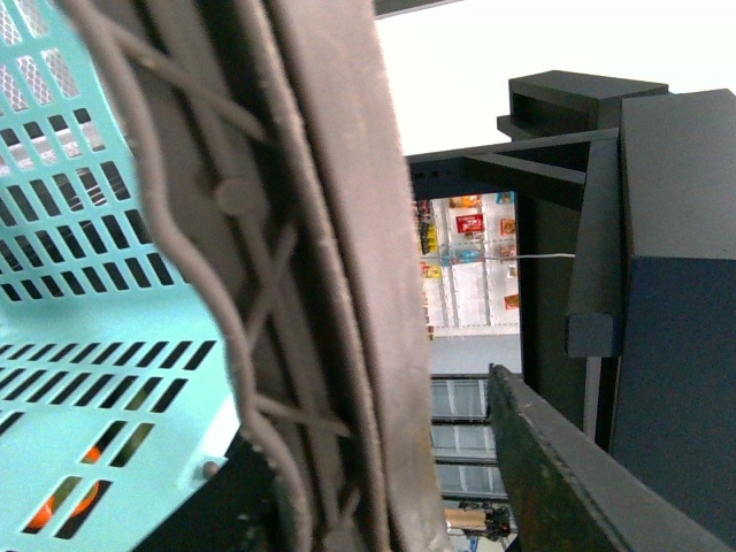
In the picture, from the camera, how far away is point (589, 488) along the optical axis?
64mm

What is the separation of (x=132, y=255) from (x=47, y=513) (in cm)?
14.2

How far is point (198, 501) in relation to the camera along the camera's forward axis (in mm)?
64

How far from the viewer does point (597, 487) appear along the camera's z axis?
0.212 ft

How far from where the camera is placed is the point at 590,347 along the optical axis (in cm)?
27.4

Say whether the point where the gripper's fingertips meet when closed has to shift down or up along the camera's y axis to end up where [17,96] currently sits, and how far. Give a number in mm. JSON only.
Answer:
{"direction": "up", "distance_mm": 120}

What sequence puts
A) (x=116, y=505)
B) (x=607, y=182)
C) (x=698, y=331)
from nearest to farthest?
1. (x=116, y=505)
2. (x=698, y=331)
3. (x=607, y=182)

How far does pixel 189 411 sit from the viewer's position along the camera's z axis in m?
0.22

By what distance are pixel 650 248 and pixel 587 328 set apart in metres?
0.06

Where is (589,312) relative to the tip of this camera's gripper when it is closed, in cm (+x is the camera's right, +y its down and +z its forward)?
(12.2, -0.3, 16.8)

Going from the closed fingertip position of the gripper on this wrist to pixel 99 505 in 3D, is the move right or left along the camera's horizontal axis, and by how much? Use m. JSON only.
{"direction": "left", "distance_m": 0.116}

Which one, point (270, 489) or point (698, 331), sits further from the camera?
point (698, 331)

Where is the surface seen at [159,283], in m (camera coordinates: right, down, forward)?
(-0.129, 0.002, 0.284)

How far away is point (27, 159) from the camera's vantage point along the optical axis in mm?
259

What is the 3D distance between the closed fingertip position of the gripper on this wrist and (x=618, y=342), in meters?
0.22

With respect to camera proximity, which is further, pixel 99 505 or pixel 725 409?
pixel 725 409

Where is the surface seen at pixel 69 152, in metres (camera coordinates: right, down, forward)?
(-0.166, -0.071, 0.253)

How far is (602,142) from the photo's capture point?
0.56 metres

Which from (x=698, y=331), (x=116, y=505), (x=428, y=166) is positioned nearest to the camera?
(x=116, y=505)

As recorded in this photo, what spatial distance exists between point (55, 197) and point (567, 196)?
0.45 metres

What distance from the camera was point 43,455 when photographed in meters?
0.21

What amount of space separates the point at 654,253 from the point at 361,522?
23.5 centimetres

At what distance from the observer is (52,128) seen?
0.805 feet

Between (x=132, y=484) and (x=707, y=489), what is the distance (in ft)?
1.10

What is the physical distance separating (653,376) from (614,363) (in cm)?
2.4

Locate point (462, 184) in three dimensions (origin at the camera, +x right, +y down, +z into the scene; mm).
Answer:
(136, -136, 652)
